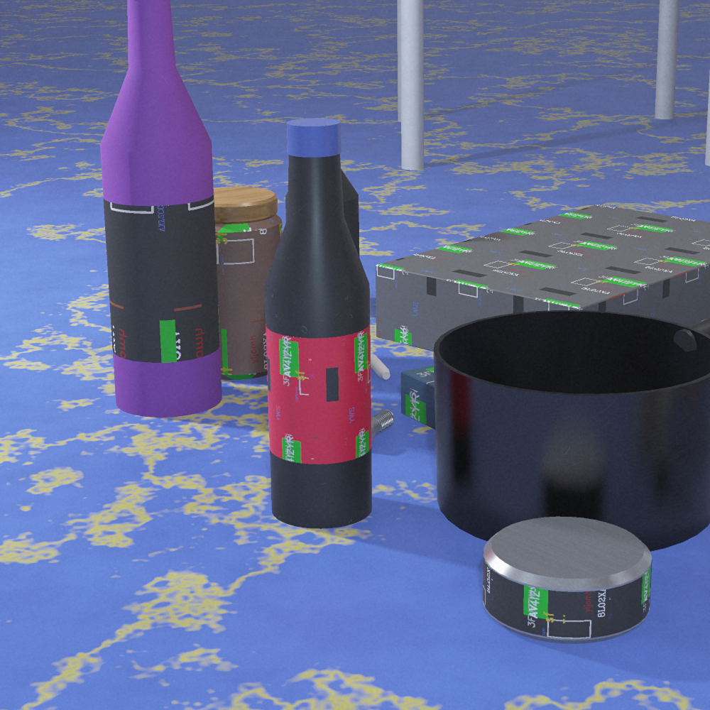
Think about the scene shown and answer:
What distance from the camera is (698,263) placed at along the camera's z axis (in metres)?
1.26

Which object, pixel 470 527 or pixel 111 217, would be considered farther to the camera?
pixel 111 217

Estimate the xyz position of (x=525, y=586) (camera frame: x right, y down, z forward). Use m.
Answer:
(0.083, 0.113, 0.781)

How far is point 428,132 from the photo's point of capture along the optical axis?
2.27 m

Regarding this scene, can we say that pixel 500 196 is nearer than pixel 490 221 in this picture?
No

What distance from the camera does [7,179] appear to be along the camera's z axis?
77.64 inches

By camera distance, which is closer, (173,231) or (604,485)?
(604,485)

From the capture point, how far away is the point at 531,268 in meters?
1.26

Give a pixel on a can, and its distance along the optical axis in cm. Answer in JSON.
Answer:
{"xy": [566, 579], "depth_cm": 77.5}

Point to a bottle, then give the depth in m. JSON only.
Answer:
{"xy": [318, 345], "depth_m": 0.892}

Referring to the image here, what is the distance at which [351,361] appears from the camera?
2.960ft

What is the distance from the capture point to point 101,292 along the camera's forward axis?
1442mm

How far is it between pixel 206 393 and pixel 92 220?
66.1cm

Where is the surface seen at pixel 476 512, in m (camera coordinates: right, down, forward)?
(0.069, 0.089, 0.905)

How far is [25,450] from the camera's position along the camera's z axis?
41.58 inches

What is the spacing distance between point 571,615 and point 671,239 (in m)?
0.63

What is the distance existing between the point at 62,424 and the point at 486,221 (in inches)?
28.27

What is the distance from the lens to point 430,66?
2993 mm

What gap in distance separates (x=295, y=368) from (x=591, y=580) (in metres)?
0.22
